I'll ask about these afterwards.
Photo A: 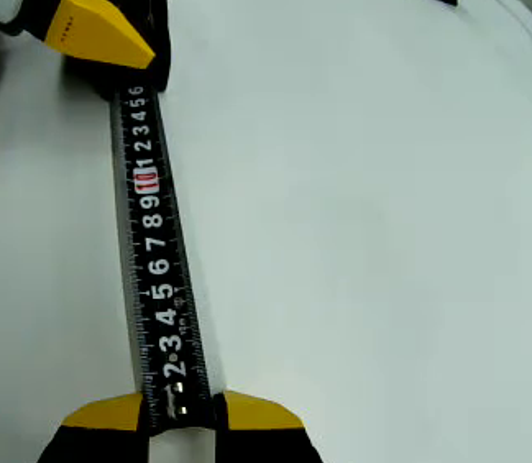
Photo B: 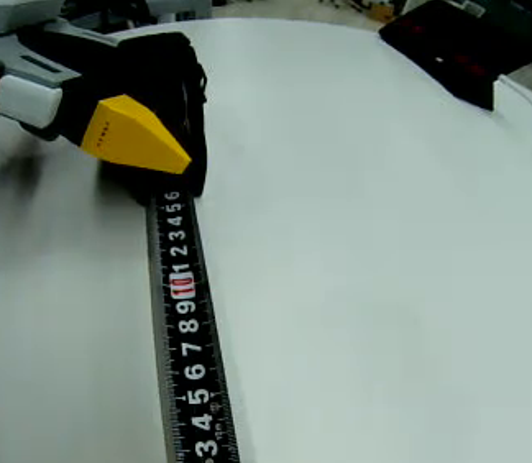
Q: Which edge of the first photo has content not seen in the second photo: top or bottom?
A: bottom
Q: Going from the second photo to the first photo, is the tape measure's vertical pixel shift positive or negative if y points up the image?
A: positive
